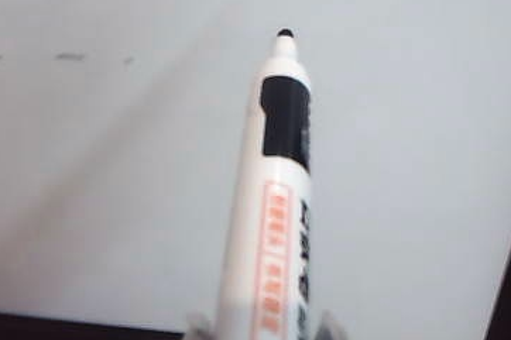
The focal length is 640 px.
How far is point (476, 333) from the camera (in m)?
0.391
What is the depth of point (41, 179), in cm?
36.0
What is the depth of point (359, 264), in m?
0.372
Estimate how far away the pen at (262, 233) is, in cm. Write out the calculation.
Physical span ≈ 1.4 cm
Endpoints: (231, 231), (308, 236)
Span in the image = sqrt((308 - 231)^2 + (236 - 231)^2) = 77 px
Depth = focal length * physical span / span in the image = 640 * 1.4 / 77 = 11.6 cm
